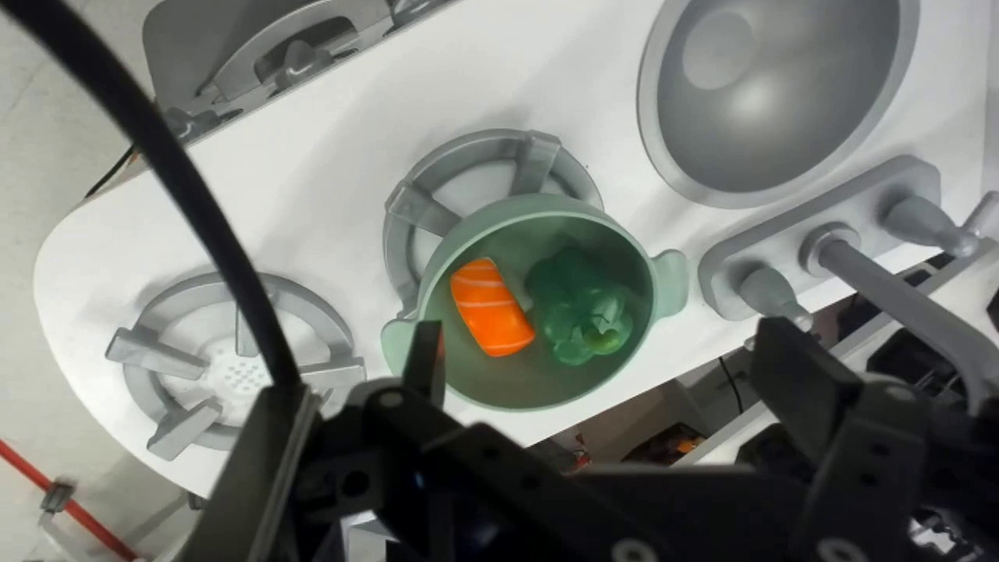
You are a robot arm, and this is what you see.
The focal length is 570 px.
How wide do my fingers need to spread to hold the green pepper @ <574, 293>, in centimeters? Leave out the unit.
4.6

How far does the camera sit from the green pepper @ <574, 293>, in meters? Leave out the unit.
0.280

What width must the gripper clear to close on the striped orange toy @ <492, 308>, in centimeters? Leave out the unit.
2.8

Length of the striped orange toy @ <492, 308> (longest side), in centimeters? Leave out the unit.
5.3

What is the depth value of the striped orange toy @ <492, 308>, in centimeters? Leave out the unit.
28.6

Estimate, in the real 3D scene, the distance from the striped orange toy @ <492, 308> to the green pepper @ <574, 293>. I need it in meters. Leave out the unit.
0.041

